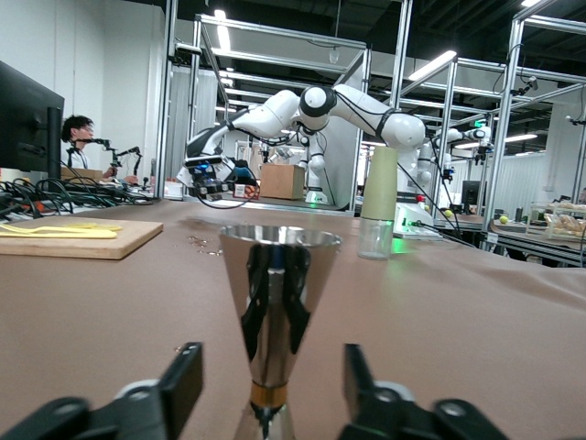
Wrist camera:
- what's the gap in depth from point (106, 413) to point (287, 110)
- 1.02 m
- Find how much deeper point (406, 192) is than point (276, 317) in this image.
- 1.07 m
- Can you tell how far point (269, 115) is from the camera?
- 1.10 m
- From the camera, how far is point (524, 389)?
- 0.26 m
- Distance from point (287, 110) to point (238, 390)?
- 1.01 m
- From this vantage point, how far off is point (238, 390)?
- 0.23 m
